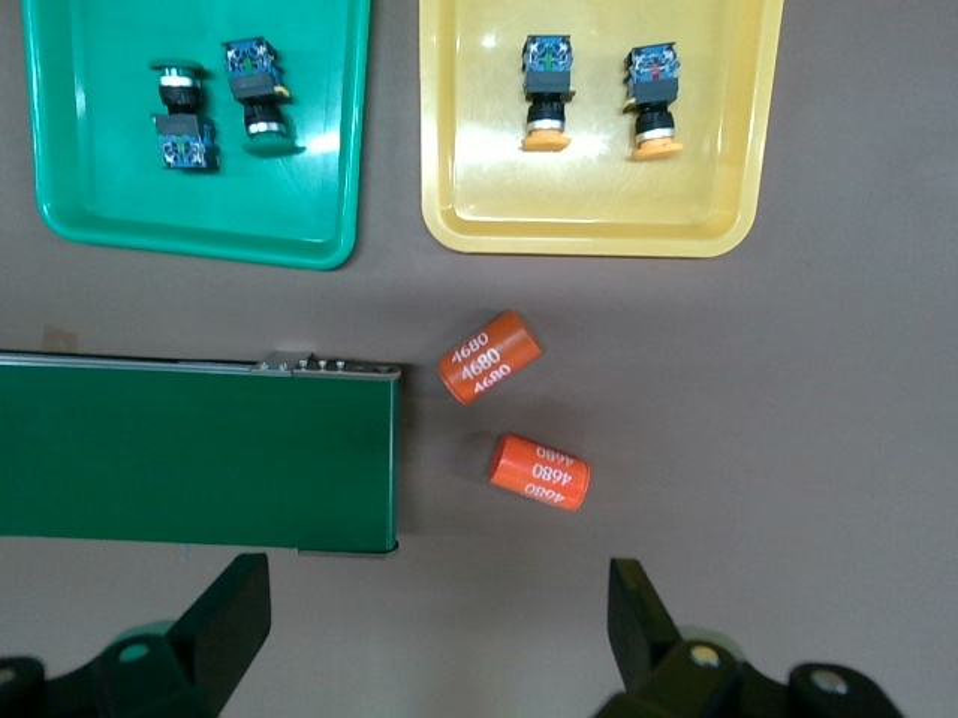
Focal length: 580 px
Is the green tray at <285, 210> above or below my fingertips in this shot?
In the shot, the green tray at <285, 210> is above the fingertips.
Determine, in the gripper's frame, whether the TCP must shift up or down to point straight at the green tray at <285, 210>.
Go up.
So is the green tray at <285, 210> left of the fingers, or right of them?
Hmm, left.
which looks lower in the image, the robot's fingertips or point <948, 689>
Point <948, 689> is lower in the image.
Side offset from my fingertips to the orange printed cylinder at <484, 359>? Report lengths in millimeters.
It's 15 mm to the right.
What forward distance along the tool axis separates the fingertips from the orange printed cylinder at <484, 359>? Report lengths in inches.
Around 12.7 in to go.
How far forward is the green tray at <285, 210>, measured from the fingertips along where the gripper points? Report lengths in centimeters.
About 34.0 cm, forward only.
